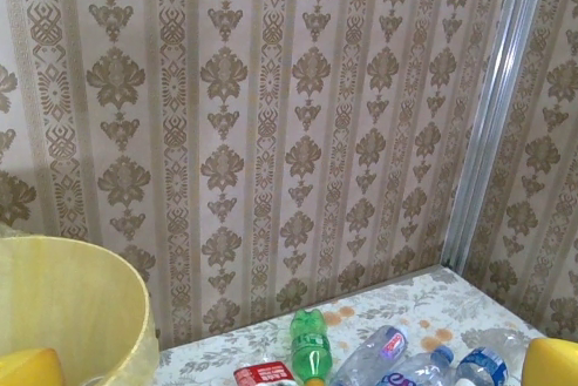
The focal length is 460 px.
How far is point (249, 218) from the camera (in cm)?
73.7
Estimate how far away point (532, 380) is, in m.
0.090
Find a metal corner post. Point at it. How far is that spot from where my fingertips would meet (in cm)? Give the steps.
Where the fingertips would meet: at (289, 366), depth ≈ 9.4 cm
Metal corner post: at (494, 140), depth ≈ 91.9 cm
Ahead = object depth - fingertip depth = 91.9 - 9.4 = 82.5 cm
Right of the fingertips ≈ 43.0 cm
Down from the fingertips ≈ -15.3 cm
Distance = √(ahead² + right² + down²) = √(82.5² + 43.0² + (-15.3)²) = 94.3 cm
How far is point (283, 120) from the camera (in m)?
0.694
